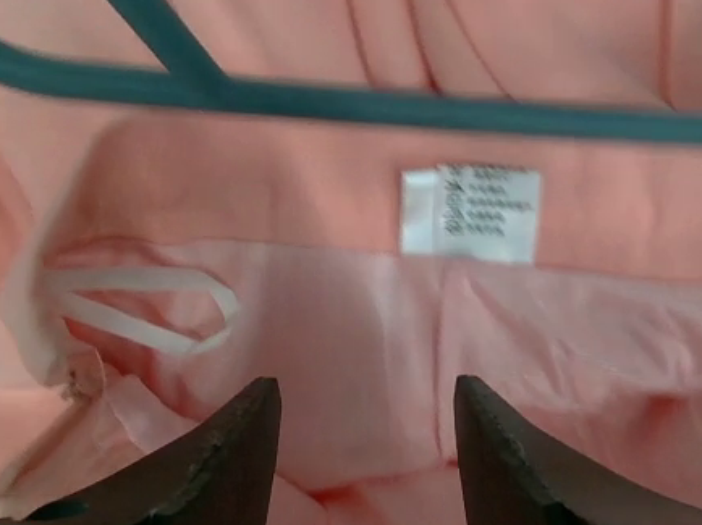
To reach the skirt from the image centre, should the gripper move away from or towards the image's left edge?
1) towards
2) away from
2) away from
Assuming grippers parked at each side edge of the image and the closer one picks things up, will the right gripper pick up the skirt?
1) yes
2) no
1) yes
